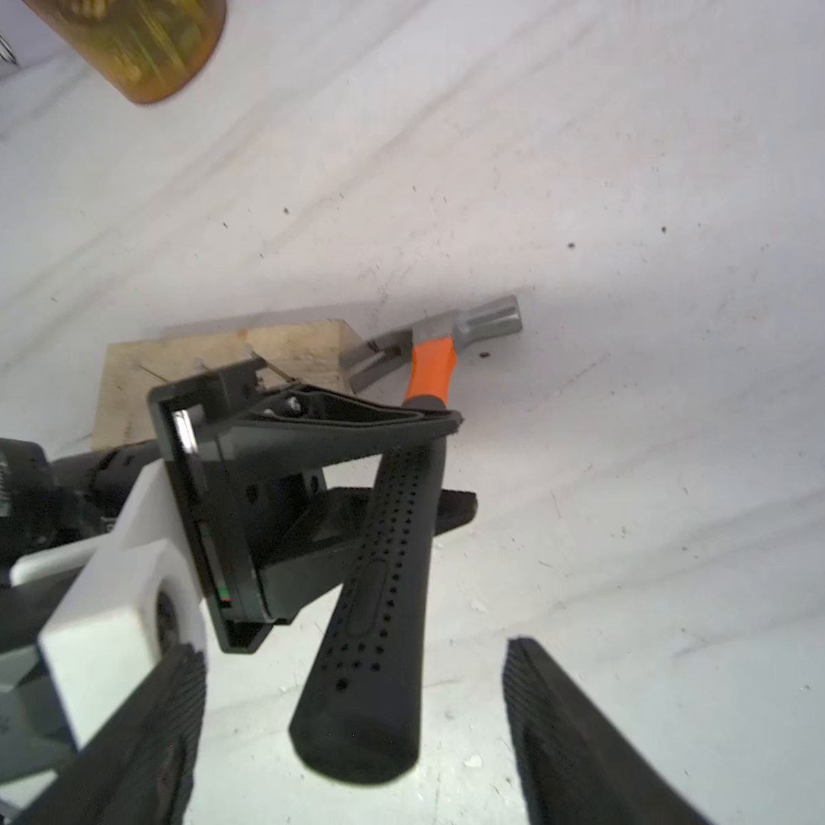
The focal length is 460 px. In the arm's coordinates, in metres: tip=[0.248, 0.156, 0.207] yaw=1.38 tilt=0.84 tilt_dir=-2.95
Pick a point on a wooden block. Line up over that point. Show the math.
Wooden block: pixel (304, 348)
Spot straight below the gripper: (352, 666)
Offset right in the image ~ -0.095 m
Offset up in the image ~ 0.138 m
Image right, in the arm's axes = (cos(yaw), sin(yaw)) = (cos(1.38), sin(1.38)) = (0.190, 0.982)
Image up, in the arm's axes = (-sin(yaw), cos(yaw)) = (-0.982, 0.190)
Move = offset right * image right + offset up * image up = -0.095 * (0.190, 0.982) + 0.138 * (-0.982, 0.190) = (-0.154, -0.067) m
Target = tip + move = (0.248, 0.156) + (-0.154, -0.067) = (0.094, 0.089) m
Length of the move = sqrt((-0.154)**2 + (-0.067)**2) = 0.168 m
Lined up before moving (within 0.02 m)? 0.168 >= 0.02, so no
